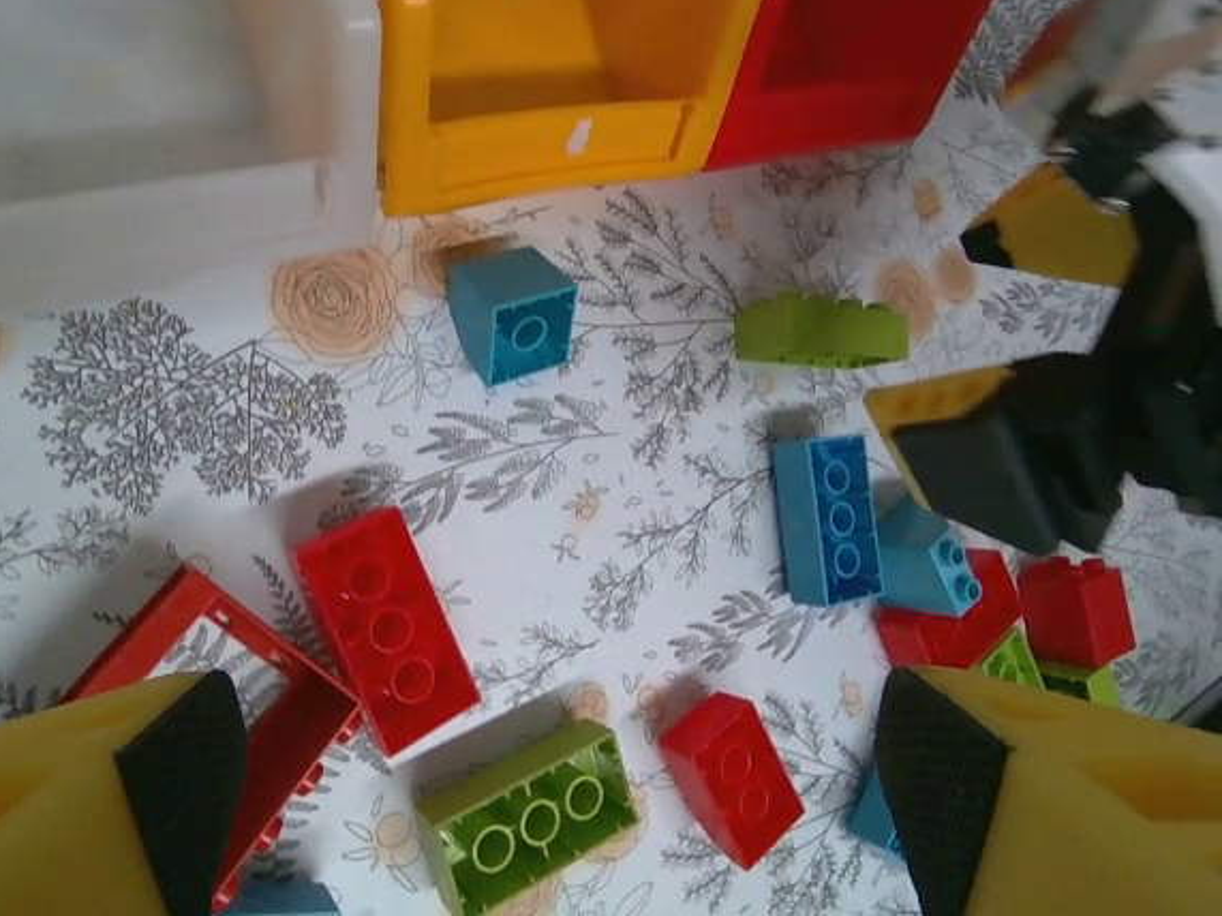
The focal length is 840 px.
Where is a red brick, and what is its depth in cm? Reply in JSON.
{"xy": [388, 630], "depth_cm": 23.8}
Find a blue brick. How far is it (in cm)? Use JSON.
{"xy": [825, 512], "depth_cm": 31.9}
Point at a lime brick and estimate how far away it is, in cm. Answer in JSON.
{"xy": [527, 816], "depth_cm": 25.7}
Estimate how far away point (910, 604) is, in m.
0.338
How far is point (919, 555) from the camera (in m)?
0.323
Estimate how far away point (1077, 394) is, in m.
0.204
